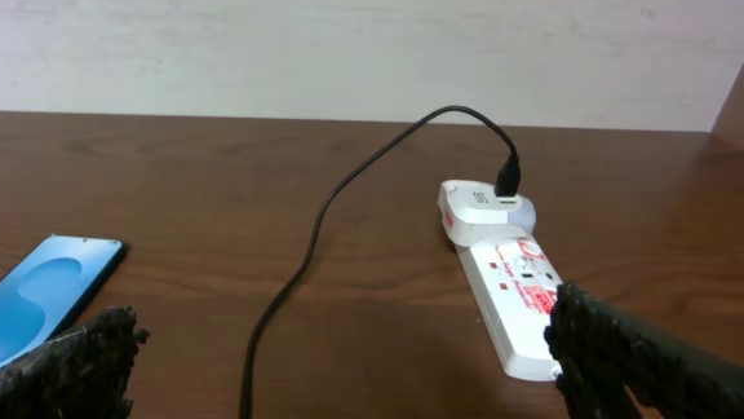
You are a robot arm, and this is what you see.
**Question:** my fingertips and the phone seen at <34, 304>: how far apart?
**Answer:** My estimate: 29.8 cm.

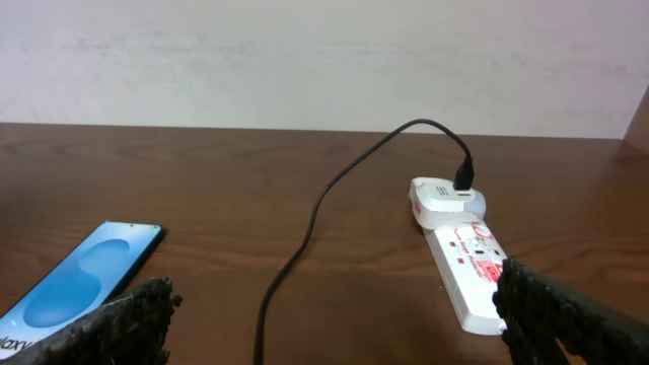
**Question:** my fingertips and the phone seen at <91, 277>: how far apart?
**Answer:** My estimate: 29.6 cm.

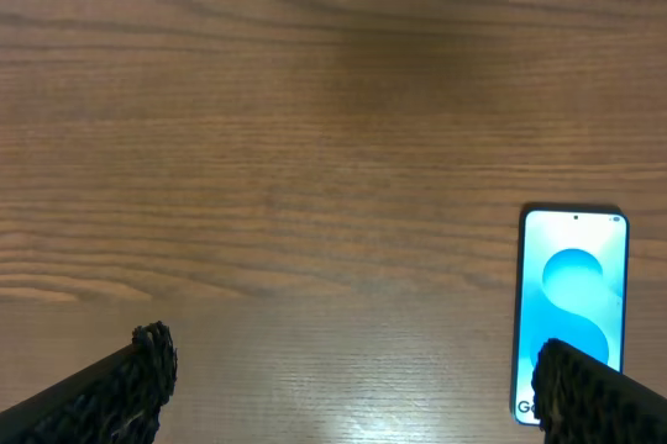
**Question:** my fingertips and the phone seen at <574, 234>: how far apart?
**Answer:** My estimate: 25.4 cm.

